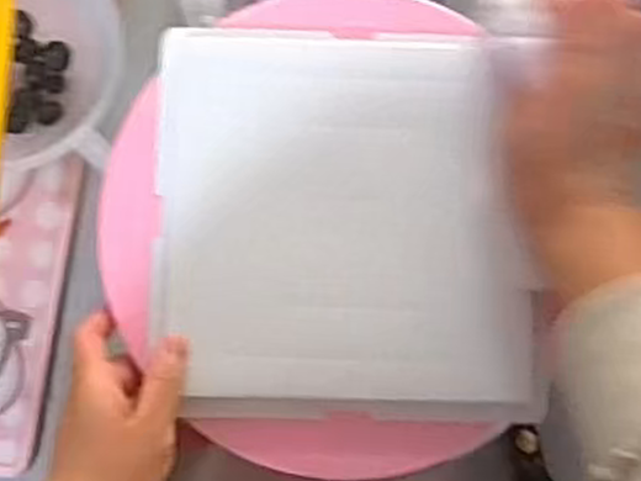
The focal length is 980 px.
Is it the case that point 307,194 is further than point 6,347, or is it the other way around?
point 6,347

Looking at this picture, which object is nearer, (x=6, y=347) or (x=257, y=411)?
(x=257, y=411)

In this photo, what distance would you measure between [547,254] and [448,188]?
0.069 m

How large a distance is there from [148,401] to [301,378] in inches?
3.71

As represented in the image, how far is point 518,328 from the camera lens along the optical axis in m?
0.559

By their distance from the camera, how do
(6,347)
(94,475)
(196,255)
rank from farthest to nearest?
(6,347)
(196,255)
(94,475)

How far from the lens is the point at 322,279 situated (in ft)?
1.886

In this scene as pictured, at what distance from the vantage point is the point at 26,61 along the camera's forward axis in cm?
67.8

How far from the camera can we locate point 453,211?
1.836 ft

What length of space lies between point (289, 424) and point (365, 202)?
13.7 cm

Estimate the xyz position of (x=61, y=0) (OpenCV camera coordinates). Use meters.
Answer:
(-0.181, -0.167, 0.686)

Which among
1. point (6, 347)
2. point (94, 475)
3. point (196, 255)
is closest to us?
point (94, 475)

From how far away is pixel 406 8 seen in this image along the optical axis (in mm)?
606

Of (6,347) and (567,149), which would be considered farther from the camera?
(6,347)

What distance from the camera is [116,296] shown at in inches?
22.70

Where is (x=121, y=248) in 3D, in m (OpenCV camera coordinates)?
(-0.117, 0.005, 0.581)

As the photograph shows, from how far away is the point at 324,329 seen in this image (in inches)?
22.65

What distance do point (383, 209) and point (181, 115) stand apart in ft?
0.427

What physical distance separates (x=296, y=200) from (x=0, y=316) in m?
0.241

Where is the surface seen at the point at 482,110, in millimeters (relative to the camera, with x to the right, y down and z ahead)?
(91, -73, 549)

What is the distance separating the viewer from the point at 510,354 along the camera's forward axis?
22.03 inches

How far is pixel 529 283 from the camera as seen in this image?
0.554m

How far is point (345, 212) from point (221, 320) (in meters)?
0.096
